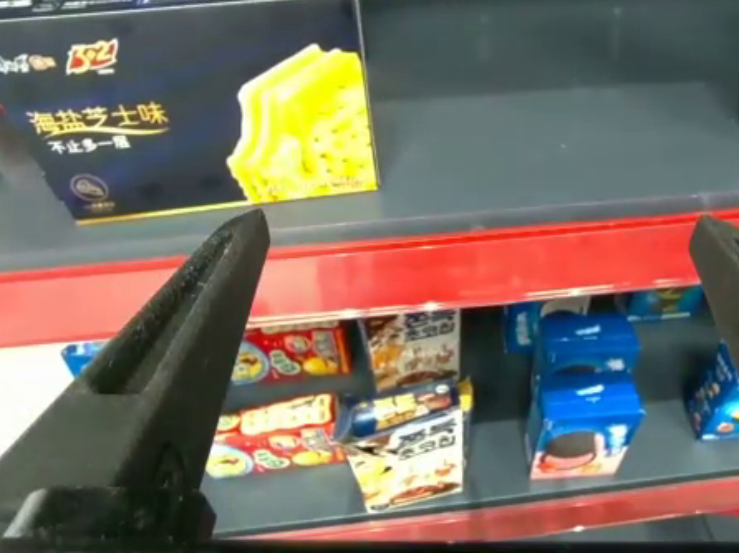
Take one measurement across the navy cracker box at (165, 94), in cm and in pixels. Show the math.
Actual size ≈ 15.8 cm
Edge pixels: (4, 111), (363, 75)
Size in pixels = sqrt((363 - 4)^2 + (111 - 75)^2) = 361 px
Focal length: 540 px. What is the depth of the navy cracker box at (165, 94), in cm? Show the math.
Depth = focal length * actual size / size in pixels = 540 * 15.8 / 361 = 23.6 cm
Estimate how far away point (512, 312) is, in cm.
64.9
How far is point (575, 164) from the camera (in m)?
0.308
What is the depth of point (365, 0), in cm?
46.5
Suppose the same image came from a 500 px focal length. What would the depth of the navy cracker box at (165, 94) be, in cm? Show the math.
Depth = focal length * actual size / size in pixels = 500 * 15.8 / 361 = 21.9 cm
